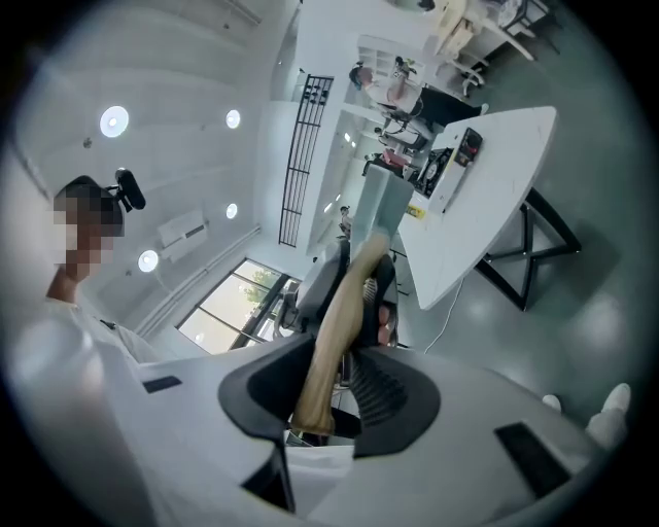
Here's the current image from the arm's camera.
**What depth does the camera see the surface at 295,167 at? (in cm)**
440.2 cm

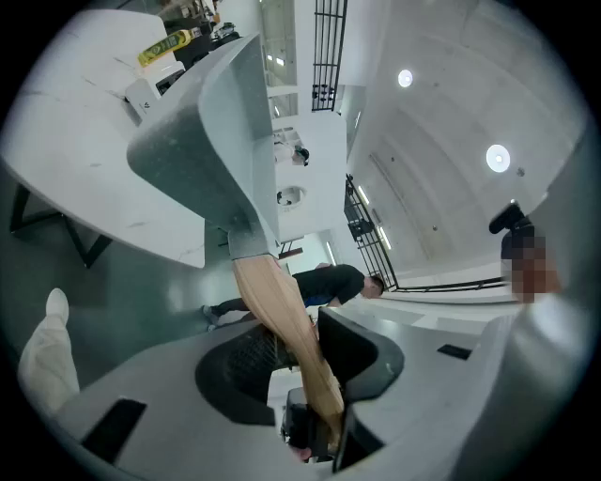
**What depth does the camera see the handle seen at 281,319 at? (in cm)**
8.6 cm

